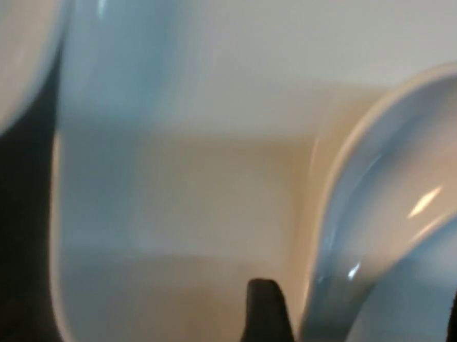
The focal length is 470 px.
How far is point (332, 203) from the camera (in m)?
0.135
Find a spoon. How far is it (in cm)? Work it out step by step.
Position in the image: (434, 135)
Edges: (340, 147), (433, 233)
Span in the image = sqrt((433 - 340)**2 + (233 - 147)**2) = 127 px
Actual span ~ 3.8 cm
Depth = focal length * actual span / span in the image = 470 * 3.8 / 127 = 14.1 cm
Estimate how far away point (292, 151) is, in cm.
13.7
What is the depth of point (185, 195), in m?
0.142
